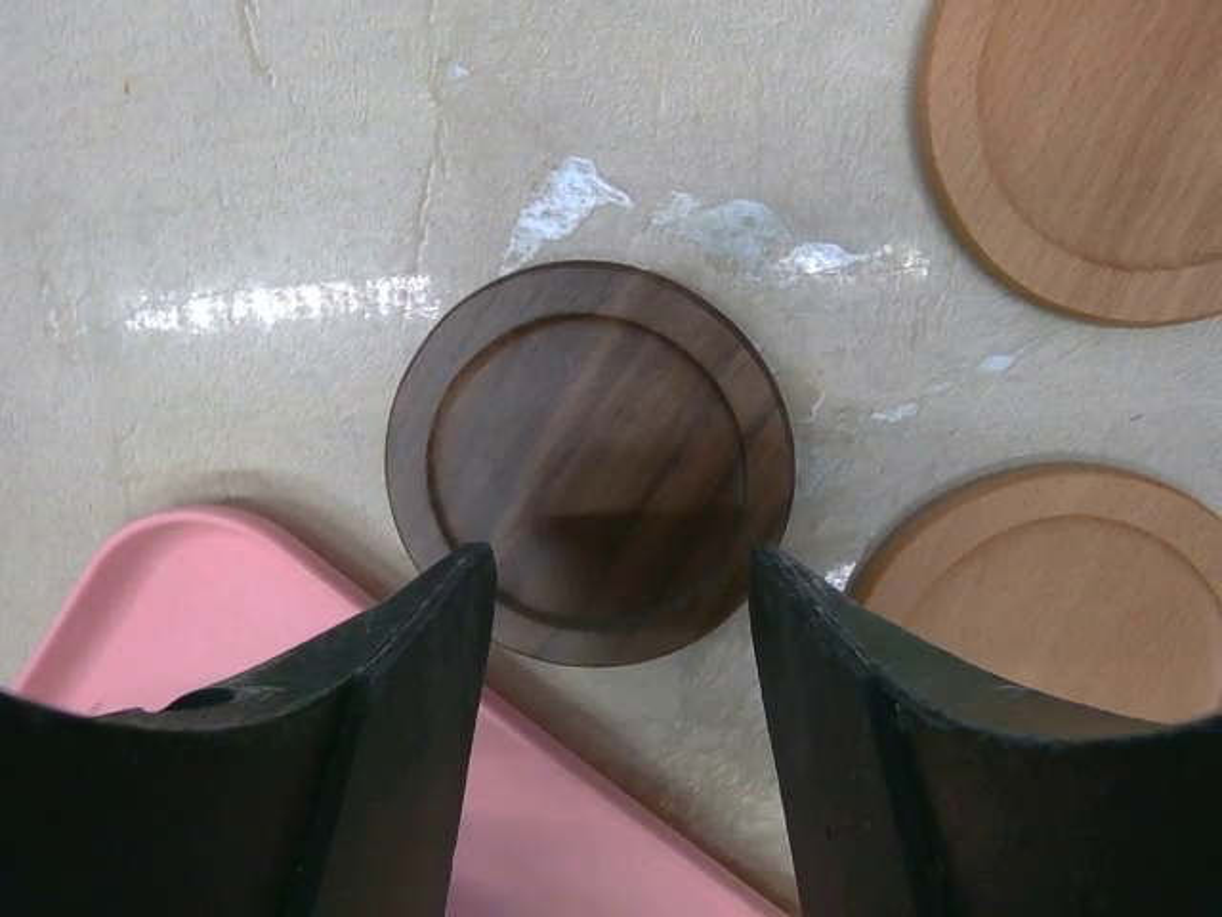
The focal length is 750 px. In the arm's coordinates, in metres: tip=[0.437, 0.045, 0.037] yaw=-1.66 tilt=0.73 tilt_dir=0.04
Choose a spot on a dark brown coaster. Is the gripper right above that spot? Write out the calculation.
Dark brown coaster: at (587, 425)
Going straight down, the gripper lands at: (628, 540)
Gap right in the image ≈ -0.008 m
Gap up in the image ≈ 0.026 m
Image right, in the arm's axes = (cos(yaw), sin(yaw)) = (cos(-1.66), sin(-1.66)) = (-0.089, -0.996)
Image up, in the arm's axes = (-sin(yaw), cos(yaw)) = (0.996, -0.089)
Move = gap right × image right + gap up × image up = -0.008 × (-0.089, -0.996) + 0.026 × (0.996, -0.089) = (0.027, 0.006) m
Target = tip + move = (0.437, 0.045) + (0.027, 0.006) = (0.464, 0.051) m
Distance to move = √(0.027² + 0.006²) = 0.028 m
Lined up (within 0.02 m)? 0.028 ≥ 0.02, so no
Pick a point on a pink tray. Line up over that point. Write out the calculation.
Pink tray: at (193, 597)
Going straight down, the gripper lands at: (628, 540)
Gap right in the image ≈ -0.108 m
Gap up in the image ≈ -0.018 m
Image right, in the arm's axes = (cos(yaw), sin(yaw)) = (cos(-1.66), sin(-1.66)) = (-0.089, -0.996)
Image up, in the arm's axes = (-sin(yaw), cos(yaw)) = (0.996, -0.089)
Move = gap right × image right + gap up × image up = -0.108 × (-0.089, -0.996) + (-0.018) × (0.996, -0.089) = (-0.008, 0.109) m
Target = tip + move = (0.437, 0.045) + (-0.008, 0.109) = (0.429, 0.154) m
Distance to move = √((-0.008)² + 0.109²) = 0.109 m
Lined up before moving (within 0.02 m)? 0.109 ≥ 0.02, so no
